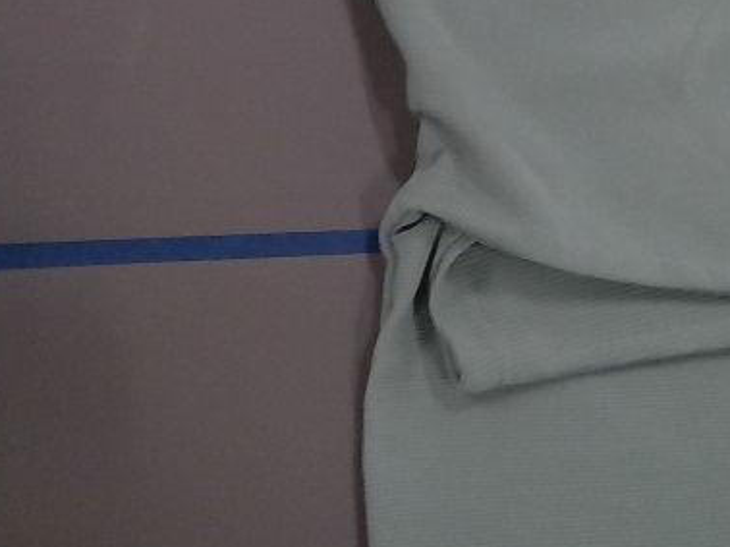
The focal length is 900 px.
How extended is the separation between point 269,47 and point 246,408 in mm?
147

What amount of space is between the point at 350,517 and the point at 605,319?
4.89 inches

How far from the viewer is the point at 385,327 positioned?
0.336 meters

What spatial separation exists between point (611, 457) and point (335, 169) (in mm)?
152

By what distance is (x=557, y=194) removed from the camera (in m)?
0.364

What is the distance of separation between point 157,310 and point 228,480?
67 mm

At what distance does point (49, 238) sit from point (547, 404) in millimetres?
196

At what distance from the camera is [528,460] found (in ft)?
1.099

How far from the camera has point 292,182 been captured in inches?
13.82

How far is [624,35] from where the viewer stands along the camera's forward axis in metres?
0.390

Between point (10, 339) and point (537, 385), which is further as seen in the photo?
point (537, 385)

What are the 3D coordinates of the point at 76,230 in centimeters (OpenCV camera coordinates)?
(-10.8, -1.6, 33.3)

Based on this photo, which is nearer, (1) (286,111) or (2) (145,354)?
(2) (145,354)

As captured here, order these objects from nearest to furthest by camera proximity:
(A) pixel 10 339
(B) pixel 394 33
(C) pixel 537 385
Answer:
(A) pixel 10 339
(C) pixel 537 385
(B) pixel 394 33

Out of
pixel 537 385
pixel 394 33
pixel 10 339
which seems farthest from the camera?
pixel 394 33

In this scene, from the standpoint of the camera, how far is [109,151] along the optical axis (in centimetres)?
34.3

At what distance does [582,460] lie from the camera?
1.109 ft

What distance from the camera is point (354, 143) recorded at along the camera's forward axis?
35.9 cm

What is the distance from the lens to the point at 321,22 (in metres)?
0.372

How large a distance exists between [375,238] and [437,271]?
0.028m

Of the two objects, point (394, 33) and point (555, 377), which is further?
point (394, 33)

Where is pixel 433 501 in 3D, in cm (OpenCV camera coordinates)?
(2.5, 8.2, 32.6)

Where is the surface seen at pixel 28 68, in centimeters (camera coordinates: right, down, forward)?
(-13.2, -8.0, 34.7)
